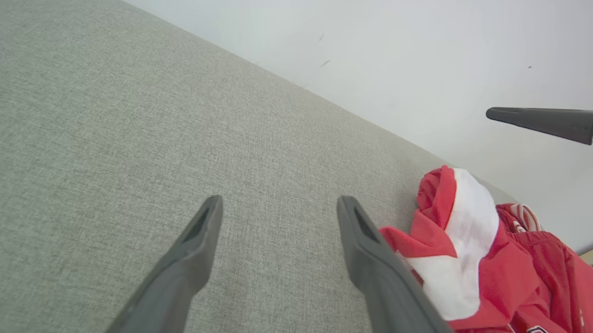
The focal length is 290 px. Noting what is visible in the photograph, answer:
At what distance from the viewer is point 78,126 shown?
0.17 meters

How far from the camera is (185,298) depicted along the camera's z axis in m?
0.07

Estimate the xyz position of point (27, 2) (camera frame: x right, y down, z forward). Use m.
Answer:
(-0.237, -0.147, 0.227)

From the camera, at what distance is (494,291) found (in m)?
0.20

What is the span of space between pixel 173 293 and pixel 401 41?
0.59 m

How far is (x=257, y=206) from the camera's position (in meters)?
0.20

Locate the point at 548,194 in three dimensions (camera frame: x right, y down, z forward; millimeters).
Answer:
(737, 82, 870)

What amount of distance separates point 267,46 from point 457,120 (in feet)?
1.50

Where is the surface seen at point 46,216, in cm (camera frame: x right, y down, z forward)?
(-12.2, 2.4, 12.8)

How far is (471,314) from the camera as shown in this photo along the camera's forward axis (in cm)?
17.3

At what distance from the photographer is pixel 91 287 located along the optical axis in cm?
12.2

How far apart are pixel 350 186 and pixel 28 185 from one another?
232 mm

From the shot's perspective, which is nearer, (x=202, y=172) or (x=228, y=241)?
(x=228, y=241)

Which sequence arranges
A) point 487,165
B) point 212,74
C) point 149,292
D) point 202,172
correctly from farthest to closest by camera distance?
point 487,165 > point 212,74 > point 202,172 > point 149,292

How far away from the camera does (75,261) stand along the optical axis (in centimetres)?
12.4

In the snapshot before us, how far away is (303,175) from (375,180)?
0.329 ft

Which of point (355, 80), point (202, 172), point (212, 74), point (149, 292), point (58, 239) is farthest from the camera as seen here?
point (355, 80)

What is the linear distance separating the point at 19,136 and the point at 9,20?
0.13 metres

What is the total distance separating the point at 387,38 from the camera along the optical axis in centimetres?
54.5

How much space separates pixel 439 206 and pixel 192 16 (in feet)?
1.60

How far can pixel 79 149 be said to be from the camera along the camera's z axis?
157 millimetres

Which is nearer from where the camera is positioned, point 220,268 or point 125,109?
point 220,268

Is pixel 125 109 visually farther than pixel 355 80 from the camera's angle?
No
